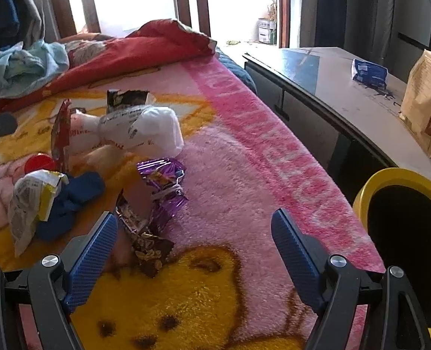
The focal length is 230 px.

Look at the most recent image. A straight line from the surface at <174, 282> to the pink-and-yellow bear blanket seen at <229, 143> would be 168 millimeters long.
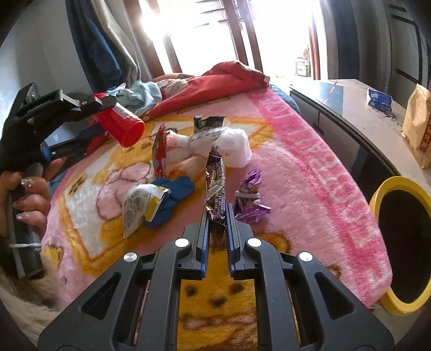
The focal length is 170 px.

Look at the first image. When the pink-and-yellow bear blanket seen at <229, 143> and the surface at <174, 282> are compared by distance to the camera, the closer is the surface at <174, 282>.
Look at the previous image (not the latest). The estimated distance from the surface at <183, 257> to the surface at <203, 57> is 467 millimeters.
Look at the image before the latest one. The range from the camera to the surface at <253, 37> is 2596 millimeters.
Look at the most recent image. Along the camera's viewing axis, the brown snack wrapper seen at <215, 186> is 121 millimeters out.
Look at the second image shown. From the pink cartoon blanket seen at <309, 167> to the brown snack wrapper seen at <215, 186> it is 166 millimeters.
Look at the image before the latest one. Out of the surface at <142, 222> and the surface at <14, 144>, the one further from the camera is the surface at <14, 144>.
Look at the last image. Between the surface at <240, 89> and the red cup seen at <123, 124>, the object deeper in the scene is the surface at <240, 89>.
